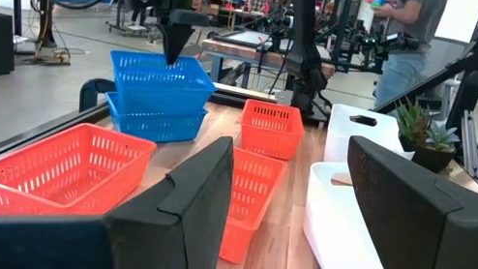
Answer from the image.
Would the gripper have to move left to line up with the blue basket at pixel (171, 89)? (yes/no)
yes
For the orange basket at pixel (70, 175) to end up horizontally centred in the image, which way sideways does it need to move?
right
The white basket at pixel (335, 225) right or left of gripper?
right
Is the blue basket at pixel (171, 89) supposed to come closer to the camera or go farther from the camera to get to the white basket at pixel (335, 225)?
closer
